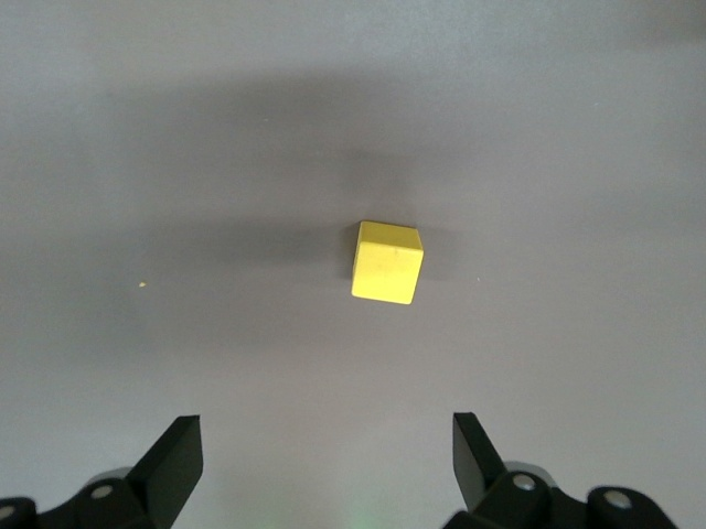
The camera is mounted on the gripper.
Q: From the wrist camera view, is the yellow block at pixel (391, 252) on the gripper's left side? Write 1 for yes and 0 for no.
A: 0
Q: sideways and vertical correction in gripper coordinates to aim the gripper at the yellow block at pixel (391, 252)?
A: right 4.0 centimeters, up 5.0 centimeters
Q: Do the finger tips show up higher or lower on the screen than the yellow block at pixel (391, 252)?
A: lower
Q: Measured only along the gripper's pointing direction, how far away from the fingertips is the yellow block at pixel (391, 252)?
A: approximately 17.3 centimeters
